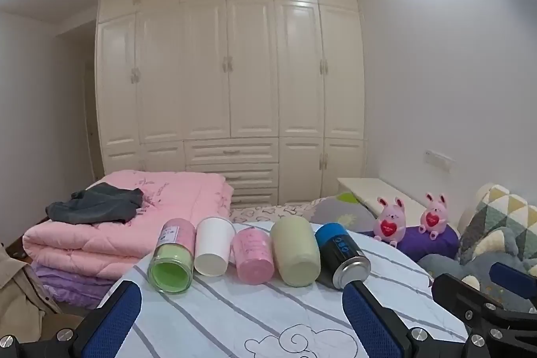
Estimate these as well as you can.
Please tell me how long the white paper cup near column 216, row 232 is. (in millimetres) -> close to 104 mm
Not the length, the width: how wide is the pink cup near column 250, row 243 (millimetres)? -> Maybe 56 mm.
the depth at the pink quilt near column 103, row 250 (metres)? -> About 0.825 m.
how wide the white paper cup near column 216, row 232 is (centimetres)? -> About 5.6 cm across.
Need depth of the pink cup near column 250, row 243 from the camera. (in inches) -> It's 14.3 in away.
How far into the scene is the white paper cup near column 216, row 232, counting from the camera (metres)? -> It's roughly 0.398 m from the lens.
